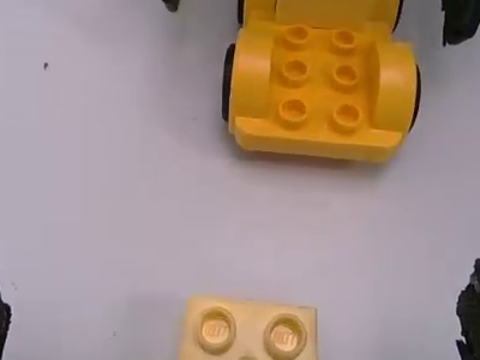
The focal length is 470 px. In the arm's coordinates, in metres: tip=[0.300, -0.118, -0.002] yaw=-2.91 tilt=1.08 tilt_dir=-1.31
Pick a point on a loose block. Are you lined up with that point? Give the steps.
Loose block: pixel (249, 359)
Spot straight below the gripper: (234, 324)
Error right in the image ~ 0.003 m
Error up in the image ~ -0.008 m
Image right, in the arm's axes = (cos(yaw), sin(yaw)) = (cos(-2.91), sin(-2.91)) = (-0.973, -0.230)
Image up, in the arm's axes = (-sin(yaw), cos(yaw)) = (0.230, -0.973)
Move = error right * image right + error up * image up = 0.003 * (-0.973, -0.230) + (-0.008) * (0.230, -0.973) = (-0.005, 0.007) m
New position = tip + move = (0.300, -0.118) + (-0.005, 0.007) = (0.295, -0.111) m
Distance to move = sqrt((-0.005)**2 + 0.007**2) = 0.009 m
Lined up (within 0.02 m)? 0.009 < 0.02, so yes
